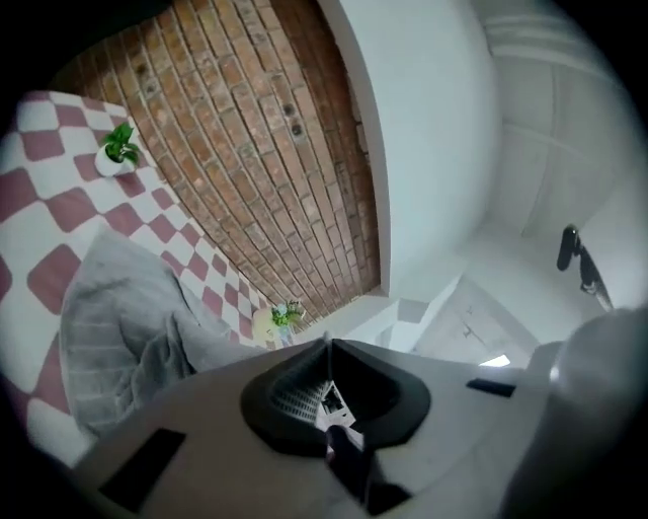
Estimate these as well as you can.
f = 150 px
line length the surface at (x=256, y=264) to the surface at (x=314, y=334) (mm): 688
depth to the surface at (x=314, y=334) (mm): 1040
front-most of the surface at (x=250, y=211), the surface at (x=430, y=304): surface at (x=250, y=211)
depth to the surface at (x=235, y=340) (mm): 350
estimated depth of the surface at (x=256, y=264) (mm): 626
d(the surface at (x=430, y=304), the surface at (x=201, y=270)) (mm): 1261
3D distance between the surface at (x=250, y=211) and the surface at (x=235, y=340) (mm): 420
